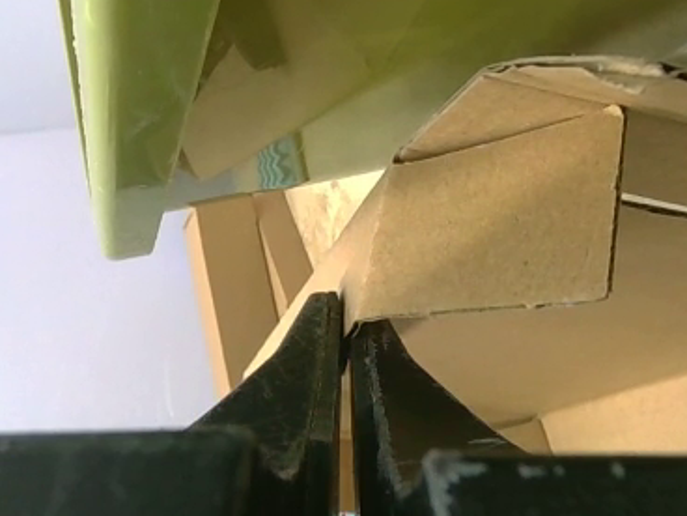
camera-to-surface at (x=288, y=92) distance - 13 centimetres
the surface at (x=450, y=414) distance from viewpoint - 9 centimetres
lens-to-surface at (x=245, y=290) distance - 62 centimetres
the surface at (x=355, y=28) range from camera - 11 centimetres
